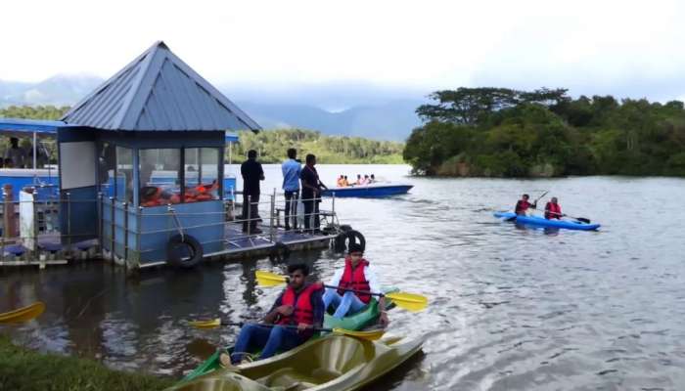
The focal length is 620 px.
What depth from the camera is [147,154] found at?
14.4m

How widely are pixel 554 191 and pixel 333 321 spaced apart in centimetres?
4490

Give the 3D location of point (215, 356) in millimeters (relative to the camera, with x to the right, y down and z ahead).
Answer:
(-1536, 1952, 7492)

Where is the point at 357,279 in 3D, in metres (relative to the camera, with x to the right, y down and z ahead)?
(0.26, 1.46, 10.76)

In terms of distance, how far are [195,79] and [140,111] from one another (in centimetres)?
228

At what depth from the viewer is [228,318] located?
1176 cm

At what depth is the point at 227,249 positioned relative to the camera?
54.3 feet

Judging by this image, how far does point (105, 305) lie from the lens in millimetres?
12156

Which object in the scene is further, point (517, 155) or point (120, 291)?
point (517, 155)

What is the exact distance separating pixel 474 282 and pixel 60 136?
11.0 meters

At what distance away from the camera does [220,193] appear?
622 inches

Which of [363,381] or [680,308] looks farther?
[680,308]

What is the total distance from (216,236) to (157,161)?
2.66 metres

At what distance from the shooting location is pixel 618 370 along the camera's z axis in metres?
9.65

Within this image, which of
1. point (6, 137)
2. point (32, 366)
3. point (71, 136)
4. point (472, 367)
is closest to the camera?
point (32, 366)

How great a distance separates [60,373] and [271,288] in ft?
24.2

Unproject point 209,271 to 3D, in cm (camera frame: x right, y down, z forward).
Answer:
(-335, 192, 1561)

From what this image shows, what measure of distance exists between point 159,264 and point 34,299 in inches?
121

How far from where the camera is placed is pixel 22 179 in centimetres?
1877

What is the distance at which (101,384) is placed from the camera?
6.81m

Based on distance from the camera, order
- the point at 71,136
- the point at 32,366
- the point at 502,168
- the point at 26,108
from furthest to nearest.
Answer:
the point at 502,168, the point at 26,108, the point at 71,136, the point at 32,366

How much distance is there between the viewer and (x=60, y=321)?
36.1ft
